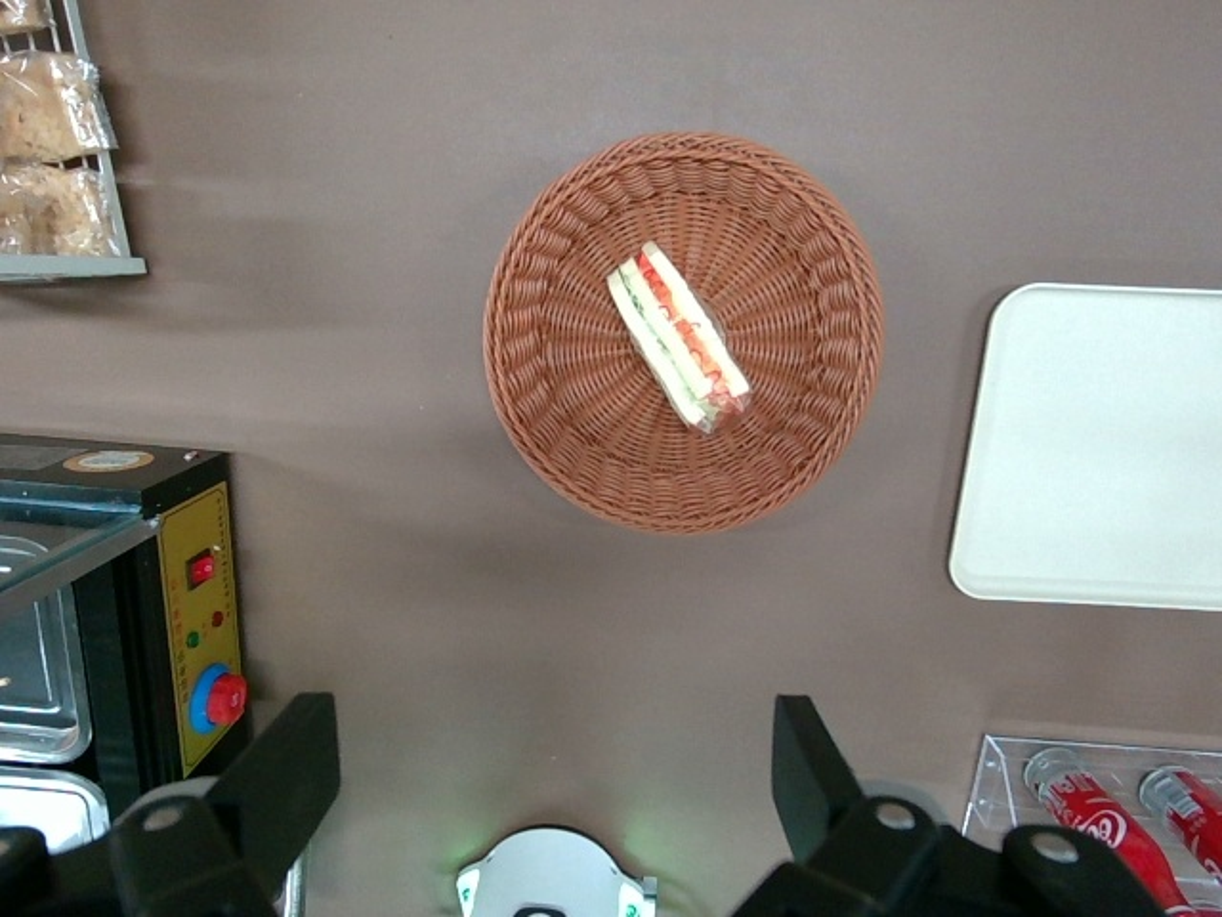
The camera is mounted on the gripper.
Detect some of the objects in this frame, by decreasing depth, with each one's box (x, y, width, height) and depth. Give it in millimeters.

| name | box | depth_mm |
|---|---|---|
| red soda bottle | [1023, 747, 172, 168] | 662 |
| white tray | [949, 285, 273, 324] | 609 |
| brown wicker basket | [485, 134, 397, 399] | 569 |
| plastic-wrapped bread | [0, 164, 120, 92] | 550 |
| black yellow toaster oven | [0, 434, 248, 391] | 547 |
| plastic-wrapped bread | [0, 52, 115, 110] | 532 |
| wrapped sandwich | [607, 243, 143, 191] | 502 |

